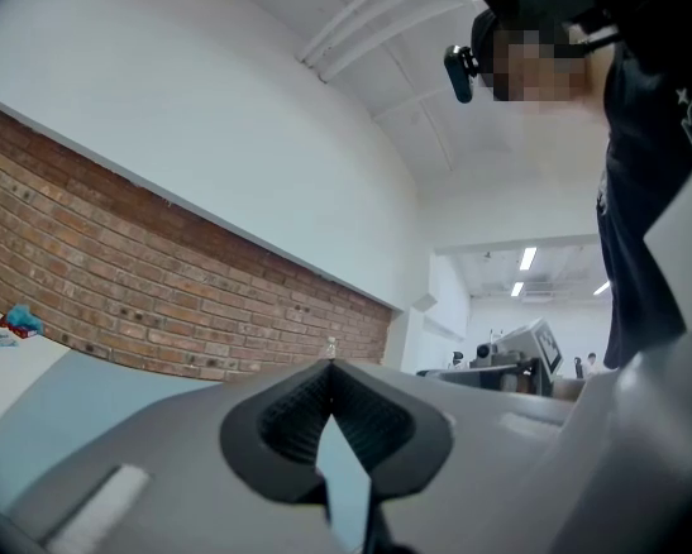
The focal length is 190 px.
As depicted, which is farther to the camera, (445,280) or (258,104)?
(445,280)

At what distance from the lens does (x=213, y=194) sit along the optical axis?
1.914ft

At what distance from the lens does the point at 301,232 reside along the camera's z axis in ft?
2.972

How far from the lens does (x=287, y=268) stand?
99.0 centimetres

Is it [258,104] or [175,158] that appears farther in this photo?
[258,104]

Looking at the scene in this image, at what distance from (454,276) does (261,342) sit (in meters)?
3.761

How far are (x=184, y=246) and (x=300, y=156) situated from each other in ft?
2.373

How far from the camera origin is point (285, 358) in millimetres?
966

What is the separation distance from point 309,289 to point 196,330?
62.5cm

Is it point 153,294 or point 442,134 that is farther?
point 442,134

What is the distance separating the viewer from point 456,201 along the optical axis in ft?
6.180

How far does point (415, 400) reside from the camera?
0.066 meters

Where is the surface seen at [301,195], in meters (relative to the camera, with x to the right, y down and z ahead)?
(-0.221, -0.415, 0.905)

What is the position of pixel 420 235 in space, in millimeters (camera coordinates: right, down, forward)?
(822, -446, 2015)

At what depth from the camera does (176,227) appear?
0.579 metres

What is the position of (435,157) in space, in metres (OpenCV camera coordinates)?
(1.047, -1.354, 1.878)

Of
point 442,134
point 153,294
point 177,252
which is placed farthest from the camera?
point 442,134

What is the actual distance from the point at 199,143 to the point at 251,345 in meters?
0.907

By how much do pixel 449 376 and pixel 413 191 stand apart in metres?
2.388

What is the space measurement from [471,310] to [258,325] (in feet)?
21.130

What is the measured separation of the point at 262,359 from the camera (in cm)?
86.6

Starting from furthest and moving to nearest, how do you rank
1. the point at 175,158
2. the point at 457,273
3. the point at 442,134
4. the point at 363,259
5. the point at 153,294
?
the point at 457,273
the point at 442,134
the point at 363,259
the point at 153,294
the point at 175,158

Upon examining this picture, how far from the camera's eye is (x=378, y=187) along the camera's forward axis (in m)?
1.505
